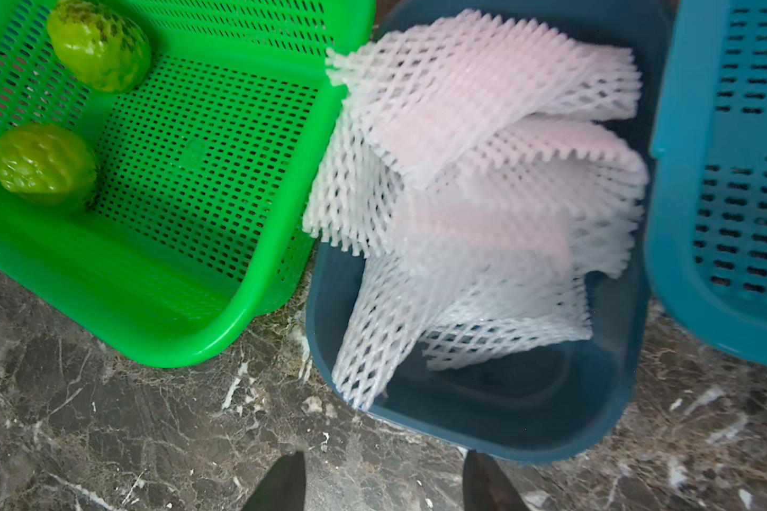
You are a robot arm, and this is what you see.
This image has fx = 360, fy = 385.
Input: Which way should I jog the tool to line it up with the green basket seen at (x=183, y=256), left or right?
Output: Left
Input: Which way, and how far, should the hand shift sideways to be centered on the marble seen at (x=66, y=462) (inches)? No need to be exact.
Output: 11 in to the left
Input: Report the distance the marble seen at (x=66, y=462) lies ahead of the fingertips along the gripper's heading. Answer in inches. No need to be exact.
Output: 6 in
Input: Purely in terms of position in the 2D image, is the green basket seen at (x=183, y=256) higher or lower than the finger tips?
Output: Higher
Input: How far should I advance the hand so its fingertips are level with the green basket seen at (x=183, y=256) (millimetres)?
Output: 225 mm
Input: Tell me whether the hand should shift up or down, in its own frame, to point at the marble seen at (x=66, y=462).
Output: Down
